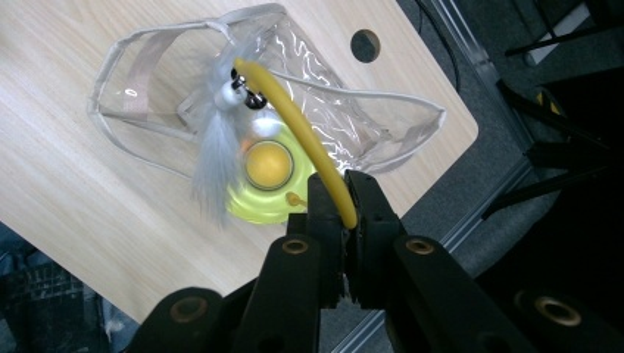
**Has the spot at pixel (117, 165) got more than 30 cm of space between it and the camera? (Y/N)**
Y.

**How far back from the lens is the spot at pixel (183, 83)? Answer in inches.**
16.5 in.

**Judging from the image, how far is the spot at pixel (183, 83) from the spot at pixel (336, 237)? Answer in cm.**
40.5 cm.

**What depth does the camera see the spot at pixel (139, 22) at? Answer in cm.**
40.0 cm.

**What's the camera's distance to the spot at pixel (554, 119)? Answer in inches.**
48.8 in.

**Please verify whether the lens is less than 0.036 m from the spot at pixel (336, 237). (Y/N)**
N.

